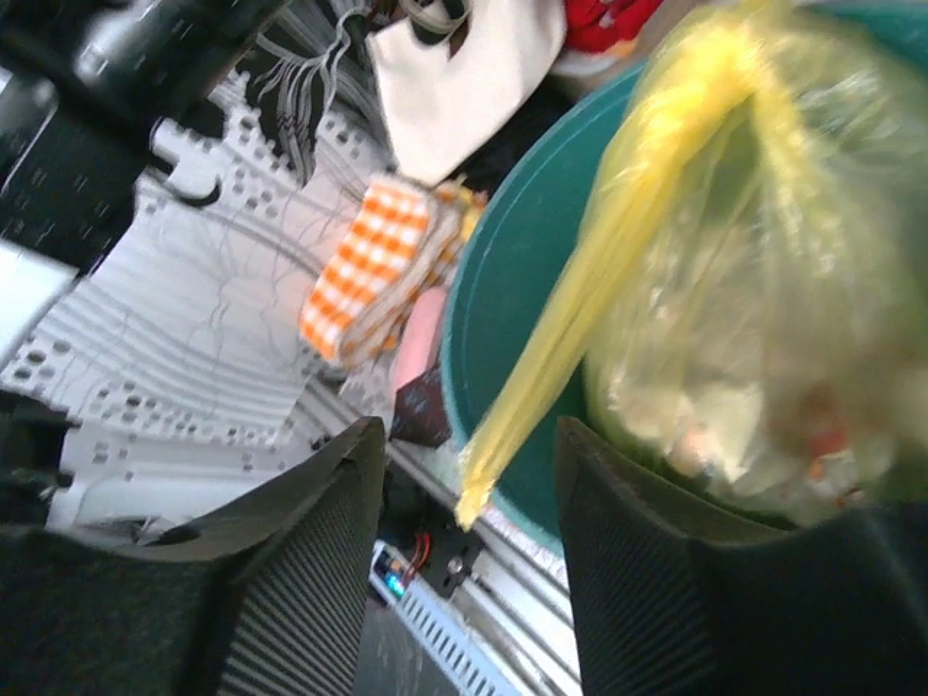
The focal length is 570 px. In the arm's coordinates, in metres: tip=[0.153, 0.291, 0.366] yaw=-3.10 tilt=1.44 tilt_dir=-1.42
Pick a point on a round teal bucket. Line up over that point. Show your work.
Round teal bucket: pixel (519, 247)
Going straight down, the gripper lands at: (789, 579)
Offset right in the picture ≈ -0.044 m
Offset up in the picture ≈ 0.153 m
Picture right, in the arm's axes = (cos(yaw), sin(yaw)) = (cos(-3.10), sin(-3.10)) = (-0.999, -0.042)
Picture up, in the arm's axes = (-sin(yaw), cos(yaw)) = (0.042, -0.999)
Move = offset right · picture right + offset up · picture up = -0.044 · (-0.999, -0.042) + 0.153 · (0.042, -0.999) = (0.050, -0.151) m
Goal = tip + move = (0.153, 0.291) + (0.050, -0.151) = (0.203, 0.140) m
Length of the move = √(0.050² + (-0.151)²) = 0.159 m
Lined up before the move (within 0.02 m)? 0.159 ≥ 0.02, so no
